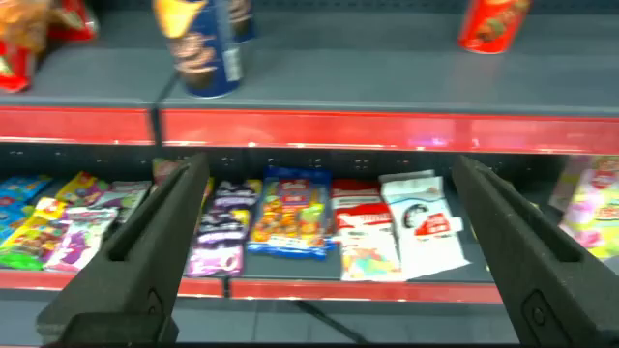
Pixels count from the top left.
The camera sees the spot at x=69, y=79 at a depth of 15.0 inches.
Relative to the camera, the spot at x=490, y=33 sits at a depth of 16.1 inches.
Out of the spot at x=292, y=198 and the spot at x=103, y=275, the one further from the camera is the spot at x=292, y=198.
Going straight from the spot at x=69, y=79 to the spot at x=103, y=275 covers 16.3 inches.
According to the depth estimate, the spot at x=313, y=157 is 30.4 inches from the camera.
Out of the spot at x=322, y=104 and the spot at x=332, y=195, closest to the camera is the spot at x=322, y=104.
